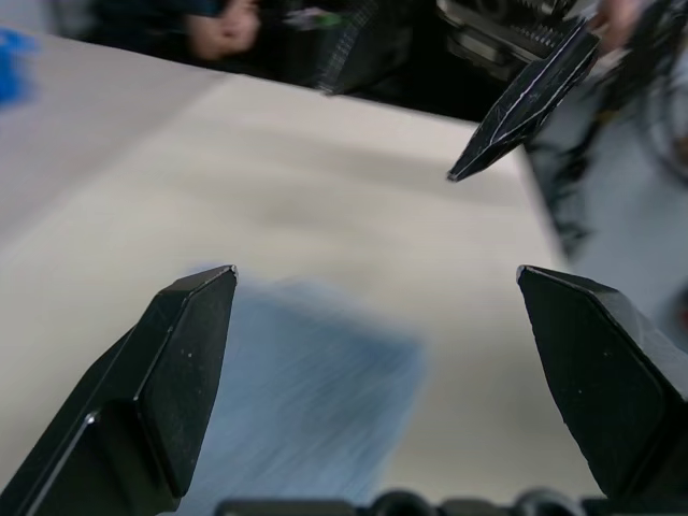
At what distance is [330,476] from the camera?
186 millimetres

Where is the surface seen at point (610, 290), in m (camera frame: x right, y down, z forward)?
(0.049, 0.006, 0.077)

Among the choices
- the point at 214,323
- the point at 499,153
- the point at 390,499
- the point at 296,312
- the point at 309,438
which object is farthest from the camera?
the point at 296,312

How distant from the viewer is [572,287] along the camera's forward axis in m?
0.082

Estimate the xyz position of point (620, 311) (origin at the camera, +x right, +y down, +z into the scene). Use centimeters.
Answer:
(4.8, 0.9, 7.2)

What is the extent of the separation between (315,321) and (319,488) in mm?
94

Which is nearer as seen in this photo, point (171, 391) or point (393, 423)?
point (171, 391)

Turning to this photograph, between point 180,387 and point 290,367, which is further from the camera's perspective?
point 290,367

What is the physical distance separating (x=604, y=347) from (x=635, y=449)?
16 mm

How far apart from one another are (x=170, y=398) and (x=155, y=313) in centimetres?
1.4

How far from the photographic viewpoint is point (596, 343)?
0.074 meters

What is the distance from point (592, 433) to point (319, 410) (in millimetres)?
152

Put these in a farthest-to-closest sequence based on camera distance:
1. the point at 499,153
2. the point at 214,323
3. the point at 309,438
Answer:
the point at 309,438, the point at 499,153, the point at 214,323

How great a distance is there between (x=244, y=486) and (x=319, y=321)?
101 millimetres

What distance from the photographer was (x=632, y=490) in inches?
2.59

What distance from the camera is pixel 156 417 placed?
6.2cm

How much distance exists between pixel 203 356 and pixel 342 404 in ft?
0.483

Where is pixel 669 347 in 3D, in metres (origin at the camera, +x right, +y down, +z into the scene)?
(0.050, 0.014, 0.065)

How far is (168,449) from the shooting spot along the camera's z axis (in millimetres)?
65

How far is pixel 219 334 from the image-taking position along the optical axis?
91mm

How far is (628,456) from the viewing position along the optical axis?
0.217 feet

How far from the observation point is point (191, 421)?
7.4 centimetres
